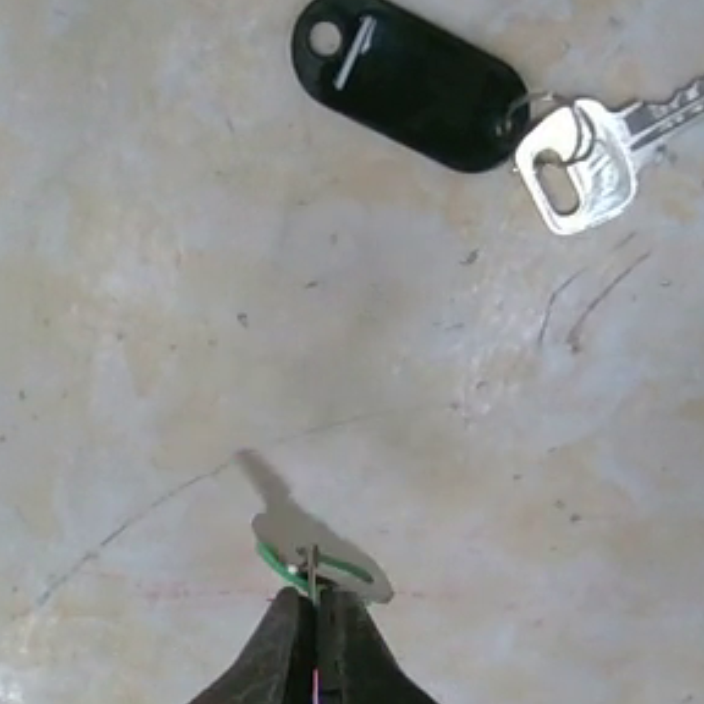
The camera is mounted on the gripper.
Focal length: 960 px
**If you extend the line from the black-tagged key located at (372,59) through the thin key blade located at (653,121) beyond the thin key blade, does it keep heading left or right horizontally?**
right

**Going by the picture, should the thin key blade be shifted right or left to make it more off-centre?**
right

